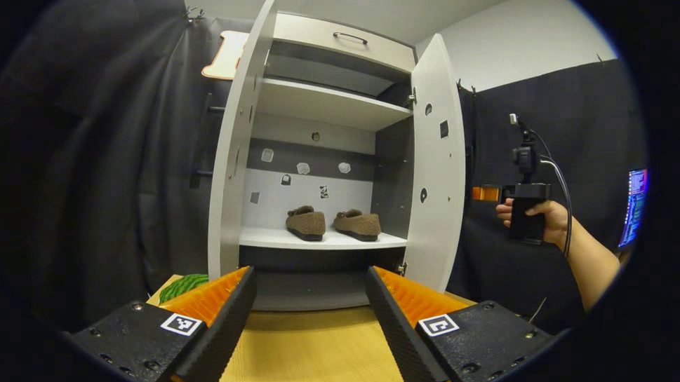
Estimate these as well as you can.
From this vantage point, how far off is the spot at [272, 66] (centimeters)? ~62 centimeters
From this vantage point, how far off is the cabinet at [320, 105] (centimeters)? ~63 centimeters
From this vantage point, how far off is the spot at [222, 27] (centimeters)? ~63 centimeters
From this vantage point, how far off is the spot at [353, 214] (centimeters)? ~66 centimeters
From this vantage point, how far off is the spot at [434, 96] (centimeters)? ~50 centimeters
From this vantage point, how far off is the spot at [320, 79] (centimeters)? ~72 centimeters
